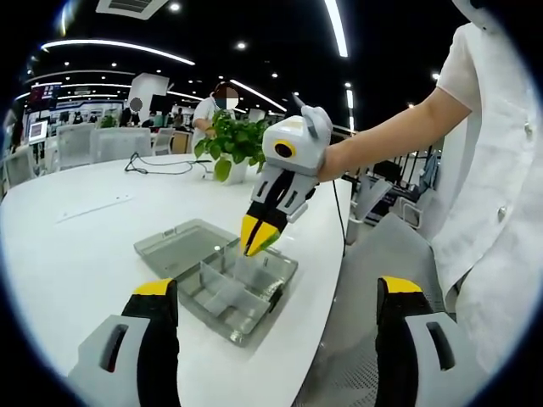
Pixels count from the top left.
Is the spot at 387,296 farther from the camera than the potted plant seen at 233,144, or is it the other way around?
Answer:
potted plant seen at 233,144
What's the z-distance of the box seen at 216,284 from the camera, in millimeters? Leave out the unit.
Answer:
218
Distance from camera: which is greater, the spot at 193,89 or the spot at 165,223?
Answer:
spot at 193,89
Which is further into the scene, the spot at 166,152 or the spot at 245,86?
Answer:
spot at 245,86
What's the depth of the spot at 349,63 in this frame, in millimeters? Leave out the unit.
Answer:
2575
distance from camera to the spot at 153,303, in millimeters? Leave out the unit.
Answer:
63
